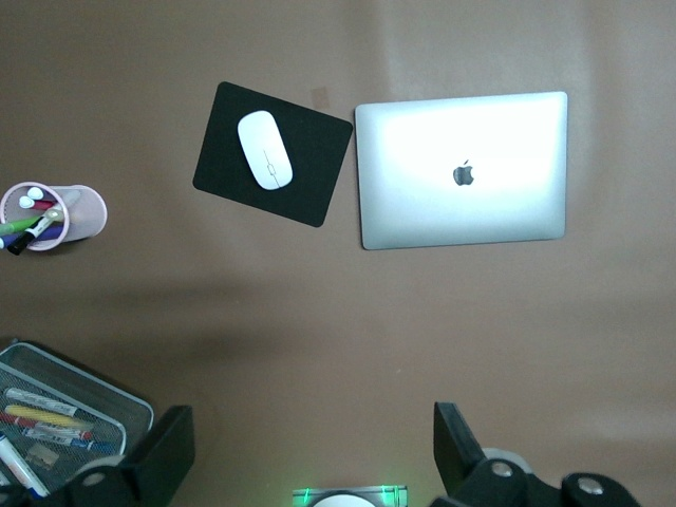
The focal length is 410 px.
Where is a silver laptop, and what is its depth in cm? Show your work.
Location: (458, 171)
Endpoints: (358, 177), (566, 164)
Span in pixels = sqrt((566 - 358)^2 + (177 - 164)^2) = 208 px
Actual span ≈ 30.1 cm
Depth = focal length * actual span / span in pixels = 410 * 30.1 / 208 = 59.3 cm
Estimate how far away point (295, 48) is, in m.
0.579
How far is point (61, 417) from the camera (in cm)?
63.3
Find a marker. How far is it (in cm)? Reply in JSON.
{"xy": [53, 232], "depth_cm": 55.6}
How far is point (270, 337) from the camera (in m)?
0.652
